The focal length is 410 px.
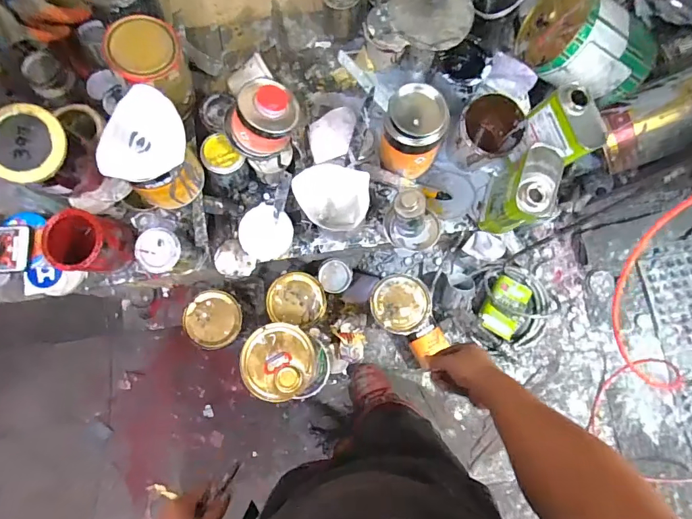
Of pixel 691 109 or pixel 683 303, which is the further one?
pixel 683 303

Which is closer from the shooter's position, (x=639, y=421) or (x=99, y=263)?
(x=99, y=263)

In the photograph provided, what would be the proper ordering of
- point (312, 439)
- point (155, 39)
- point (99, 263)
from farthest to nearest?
point (312, 439) → point (99, 263) → point (155, 39)

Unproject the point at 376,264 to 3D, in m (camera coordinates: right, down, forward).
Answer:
(0.105, 0.017, 1.397)

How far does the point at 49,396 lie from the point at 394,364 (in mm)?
1176

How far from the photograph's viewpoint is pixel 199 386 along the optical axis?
133.7 centimetres

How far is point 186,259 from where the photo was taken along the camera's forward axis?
2.426ft

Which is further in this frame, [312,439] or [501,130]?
[312,439]

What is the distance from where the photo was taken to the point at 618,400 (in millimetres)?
1358

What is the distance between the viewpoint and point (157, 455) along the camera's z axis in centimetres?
129.8

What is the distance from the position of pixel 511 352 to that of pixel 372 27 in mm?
1021

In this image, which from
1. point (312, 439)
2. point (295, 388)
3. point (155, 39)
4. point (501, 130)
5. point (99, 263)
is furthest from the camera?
point (312, 439)

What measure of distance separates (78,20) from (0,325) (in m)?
1.15

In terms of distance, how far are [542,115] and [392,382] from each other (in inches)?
37.13

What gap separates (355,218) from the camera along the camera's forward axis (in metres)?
0.66

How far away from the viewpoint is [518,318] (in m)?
1.32

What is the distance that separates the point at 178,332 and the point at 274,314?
0.41 meters

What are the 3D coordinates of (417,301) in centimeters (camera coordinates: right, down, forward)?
(19.8, 11.8, 115.0)

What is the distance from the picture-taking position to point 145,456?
129.6cm

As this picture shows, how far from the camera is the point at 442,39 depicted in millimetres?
547

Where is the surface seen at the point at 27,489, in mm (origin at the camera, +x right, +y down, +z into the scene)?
(-1013, 731, 1316)

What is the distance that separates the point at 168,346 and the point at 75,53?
2.885 feet

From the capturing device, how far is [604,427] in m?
1.34
